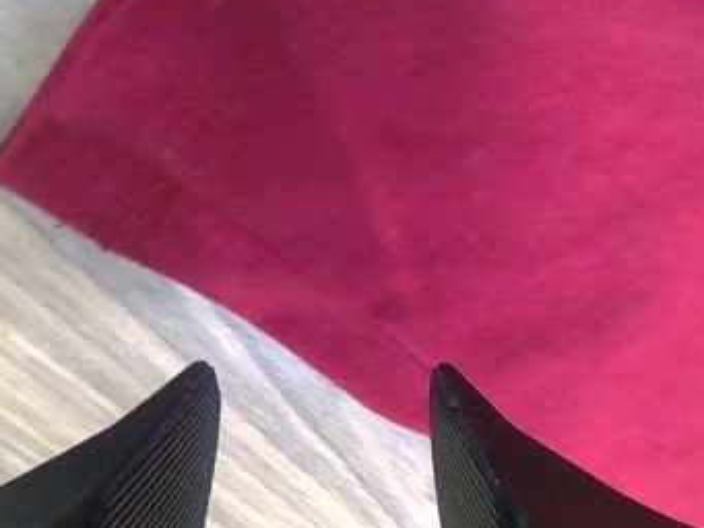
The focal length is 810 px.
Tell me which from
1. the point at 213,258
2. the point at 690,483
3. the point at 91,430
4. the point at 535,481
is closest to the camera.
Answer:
the point at 535,481

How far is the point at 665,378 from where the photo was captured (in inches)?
7.31

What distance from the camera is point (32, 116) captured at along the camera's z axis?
5.20 inches

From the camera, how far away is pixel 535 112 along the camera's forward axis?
13.9 cm

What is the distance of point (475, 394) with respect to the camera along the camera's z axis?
0.417 ft

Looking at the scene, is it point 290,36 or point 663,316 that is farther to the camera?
point 663,316

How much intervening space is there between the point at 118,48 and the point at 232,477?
4.43 inches

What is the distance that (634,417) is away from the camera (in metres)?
0.193

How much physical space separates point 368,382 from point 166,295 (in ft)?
0.156

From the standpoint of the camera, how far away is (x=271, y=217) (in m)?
0.149

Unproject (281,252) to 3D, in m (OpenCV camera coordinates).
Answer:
(-0.013, -0.002, 0.154)

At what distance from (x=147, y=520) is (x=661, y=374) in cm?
12.8

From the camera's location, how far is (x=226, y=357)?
173 mm

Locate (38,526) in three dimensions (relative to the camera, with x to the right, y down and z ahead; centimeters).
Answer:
(-3.0, 2.5, 7.7)

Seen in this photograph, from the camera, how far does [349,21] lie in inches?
5.03

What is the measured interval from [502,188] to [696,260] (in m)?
0.047

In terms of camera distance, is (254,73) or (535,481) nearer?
(535,481)

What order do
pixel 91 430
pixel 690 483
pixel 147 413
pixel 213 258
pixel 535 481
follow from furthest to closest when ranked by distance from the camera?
pixel 690 483 → pixel 91 430 → pixel 213 258 → pixel 147 413 → pixel 535 481

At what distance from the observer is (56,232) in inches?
5.86

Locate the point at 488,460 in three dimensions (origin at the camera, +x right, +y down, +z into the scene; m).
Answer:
(0.016, 0.024, 0.097)

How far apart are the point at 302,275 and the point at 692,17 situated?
81 mm

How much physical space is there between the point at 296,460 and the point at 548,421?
6.1cm

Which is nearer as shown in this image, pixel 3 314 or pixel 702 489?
pixel 3 314
